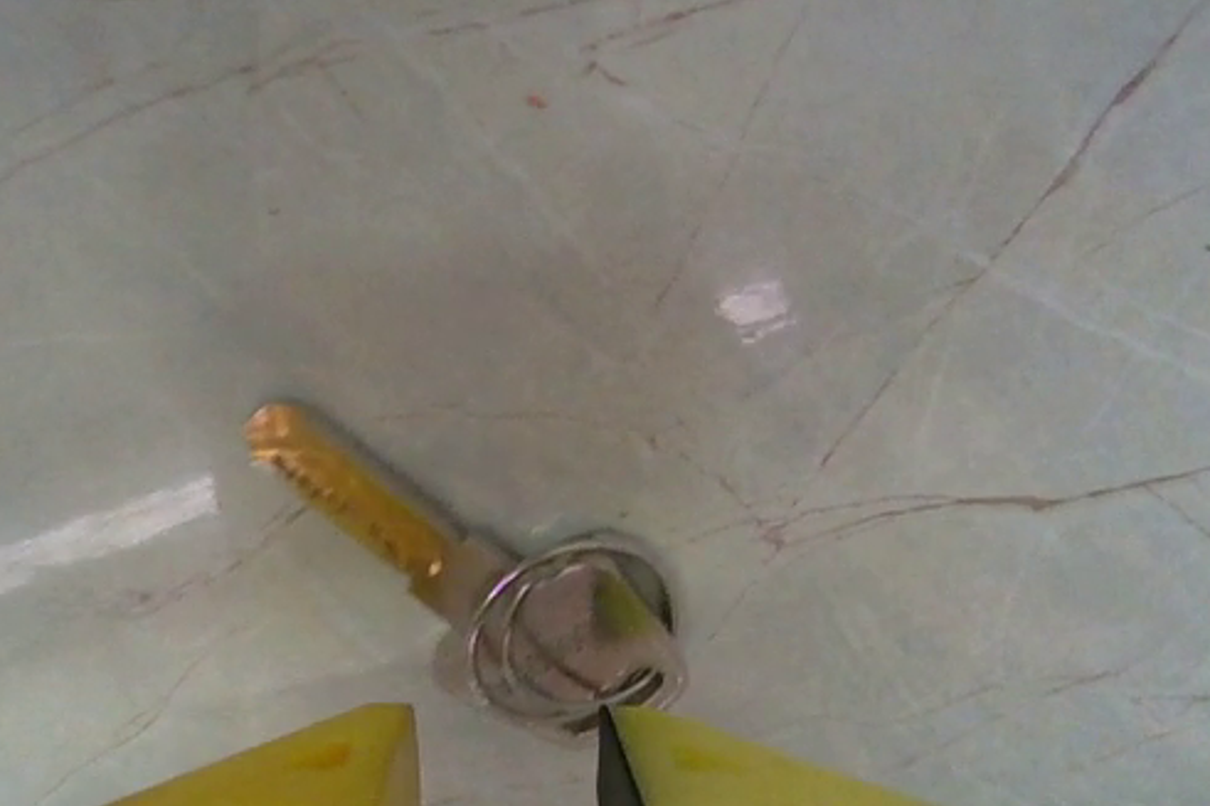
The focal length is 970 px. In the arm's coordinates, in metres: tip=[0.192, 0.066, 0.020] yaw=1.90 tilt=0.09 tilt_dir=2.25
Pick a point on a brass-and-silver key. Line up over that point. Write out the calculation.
Brass-and-silver key: pixel (560, 632)
Where the gripper would land: (502, 680)
Gap right in the picture: about 0.006 m
Gap up in the picture: about 0.006 m
Picture right, in the arm's axes = (cos(yaw), sin(yaw)) = (cos(1.90), sin(1.90)) = (-0.323, 0.946)
Picture up, in the arm's axes = (-sin(yaw), cos(yaw)) = (-0.946, -0.323)
Move = gap right * picture right + gap up * picture up = 0.006 * (-0.323, 0.946) + 0.006 * (-0.946, -0.323) = (-0.008, 0.004) m
Target = tip + move = (0.192, 0.066) + (-0.008, 0.004) = (0.184, 0.070) m
Distance to move = sqrt((-0.008)^2 + 0.004^2) = 0.009 m
Lined up already (within 0.02 m)? 0.009 < 0.02, so yes
